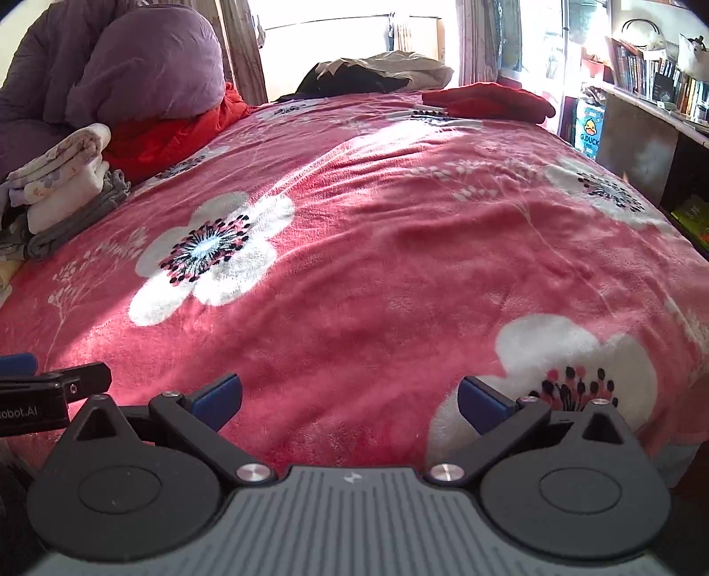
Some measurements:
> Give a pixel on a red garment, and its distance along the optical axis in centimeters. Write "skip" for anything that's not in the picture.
(488, 102), 65.6 cm
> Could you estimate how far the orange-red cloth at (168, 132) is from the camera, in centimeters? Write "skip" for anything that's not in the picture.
Approximately 63.7 cm
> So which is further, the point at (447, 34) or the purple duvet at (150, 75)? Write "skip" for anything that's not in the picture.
The point at (447, 34)
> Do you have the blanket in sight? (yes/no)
Yes
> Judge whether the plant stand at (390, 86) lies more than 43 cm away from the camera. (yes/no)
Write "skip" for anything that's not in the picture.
skip
